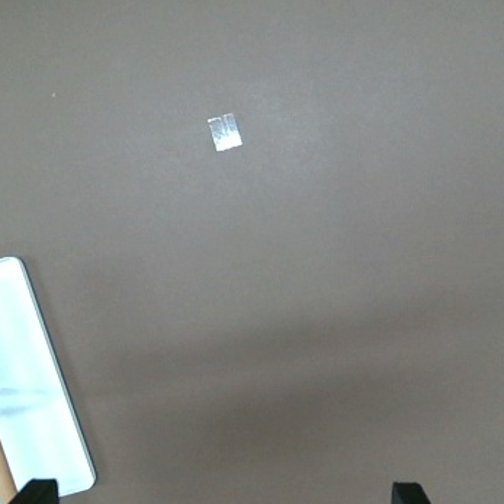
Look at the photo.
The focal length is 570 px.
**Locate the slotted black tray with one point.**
slotted black tray not found

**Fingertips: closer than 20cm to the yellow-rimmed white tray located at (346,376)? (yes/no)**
can't see any yellow-rimmed white tray

